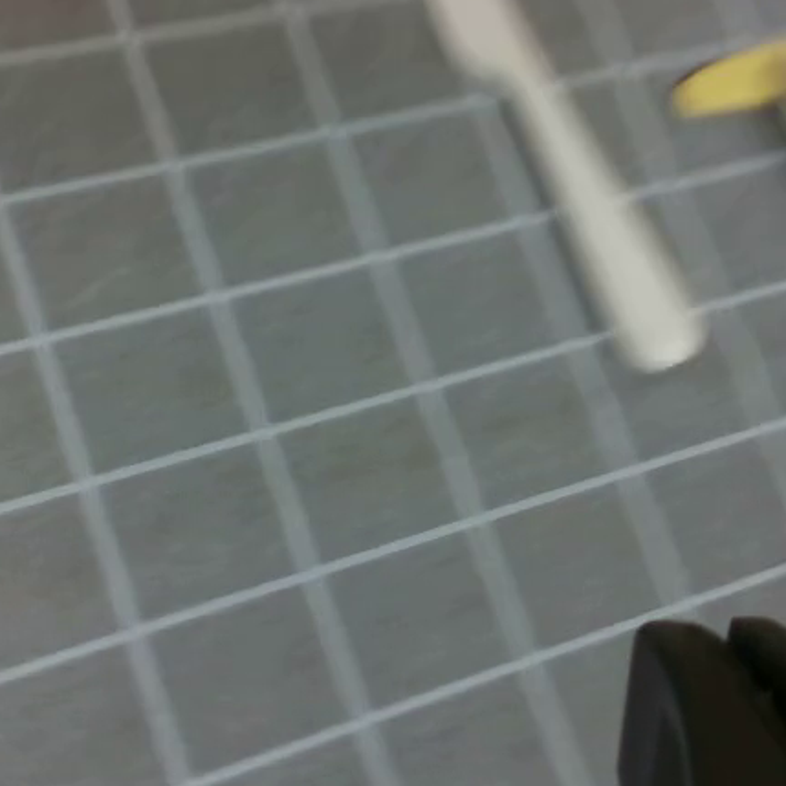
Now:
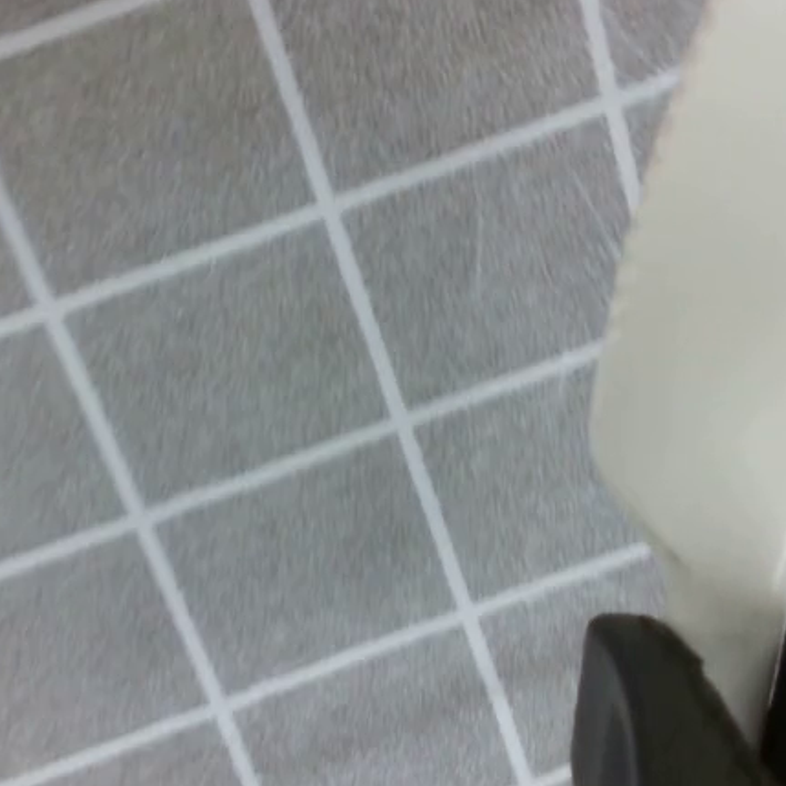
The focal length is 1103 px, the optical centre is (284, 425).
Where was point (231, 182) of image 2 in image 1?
[433, 112]
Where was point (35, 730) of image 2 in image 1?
[303, 432]
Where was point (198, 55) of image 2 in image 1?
[417, 47]
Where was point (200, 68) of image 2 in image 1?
[418, 54]
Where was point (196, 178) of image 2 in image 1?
[414, 109]
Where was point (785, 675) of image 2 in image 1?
on the gripper
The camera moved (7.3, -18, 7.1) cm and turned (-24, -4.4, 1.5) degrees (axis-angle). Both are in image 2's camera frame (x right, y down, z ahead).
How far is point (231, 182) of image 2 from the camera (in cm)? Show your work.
In image 1: (433, 112)
Lens distortion: small
Without the rotation = (433, 112) rotated by (24, 4.4, -1.5) degrees = (554, -513)
Disparity in y = -513 - 182 = -695 px
Pixels from centre = -513 - 425 = -938 px
Depth = (focal length × move down - pixels from centre × move ahead) / disparity = (1103 × (-18) - (-938) × 7.1) / (-695) = (-19854 - (-6659.8)) / (-695) = -13194.2 / (-695) = 19.0 cm
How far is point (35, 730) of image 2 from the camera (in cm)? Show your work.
In image 1: (303, 432)
Lens distortion: small
Without the rotation = (303, 432) rotated by (24, 4.4, -1.5) degrees = (389, -61)
Disparity in y = -61 - 730 = -791 px
Pixels from centre = -61 - 425 = -486 px
Depth = (focal length × move down - pixels from centre × move ahead) / disparity = (1103 × (-18) - (-486) × 7.1) / (-791) = (-19854 - (-3450.6)) / (-791) = -16403.4 / (-791) = 20.7 cm
